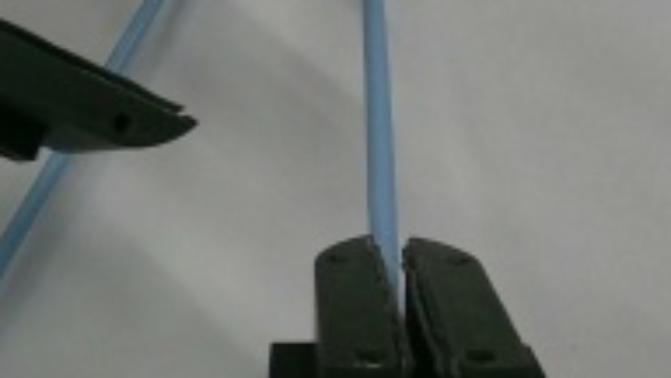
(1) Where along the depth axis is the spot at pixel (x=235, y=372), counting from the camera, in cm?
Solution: 14.7 centimeters
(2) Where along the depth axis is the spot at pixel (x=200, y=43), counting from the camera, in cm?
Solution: 18.8 centimeters
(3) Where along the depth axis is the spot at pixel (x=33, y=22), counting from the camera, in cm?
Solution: 19.3 centimeters
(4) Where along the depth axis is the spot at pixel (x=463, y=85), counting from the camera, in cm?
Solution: 17.9 centimeters
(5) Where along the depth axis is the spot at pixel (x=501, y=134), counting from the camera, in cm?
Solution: 17.2 centimeters
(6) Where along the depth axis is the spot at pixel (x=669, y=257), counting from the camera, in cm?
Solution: 15.6 centimeters
